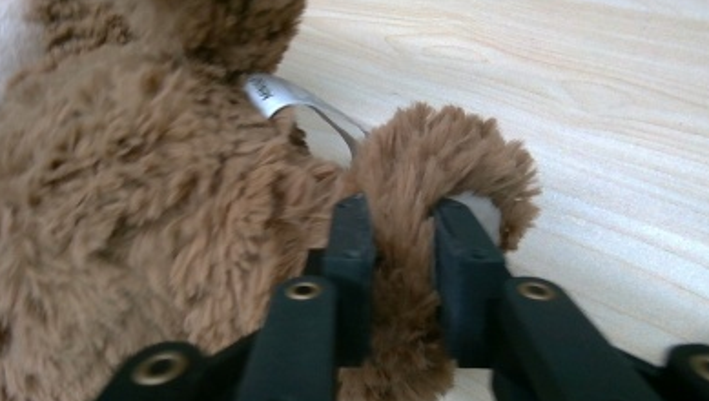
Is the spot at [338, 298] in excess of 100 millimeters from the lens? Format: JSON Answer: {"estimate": false}
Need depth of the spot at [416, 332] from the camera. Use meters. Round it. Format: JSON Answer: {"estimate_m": 0.09}
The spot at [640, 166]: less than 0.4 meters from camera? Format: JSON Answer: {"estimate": true}
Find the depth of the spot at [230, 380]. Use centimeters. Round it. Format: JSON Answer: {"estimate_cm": 6}
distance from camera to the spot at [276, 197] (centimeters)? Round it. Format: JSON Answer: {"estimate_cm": 11}
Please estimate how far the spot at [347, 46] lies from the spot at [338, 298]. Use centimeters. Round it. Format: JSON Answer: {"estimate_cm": 20}
